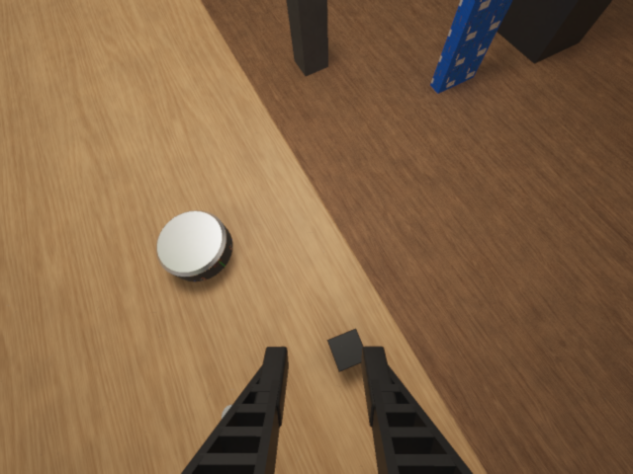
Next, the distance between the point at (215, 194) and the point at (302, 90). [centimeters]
108.0 cm

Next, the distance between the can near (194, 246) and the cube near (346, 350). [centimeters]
20.8 cm

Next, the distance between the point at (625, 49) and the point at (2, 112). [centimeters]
212.9 cm

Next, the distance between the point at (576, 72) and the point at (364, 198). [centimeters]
109.8 cm

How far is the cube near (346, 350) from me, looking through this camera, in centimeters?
30.3 cm

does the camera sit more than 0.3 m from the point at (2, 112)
yes

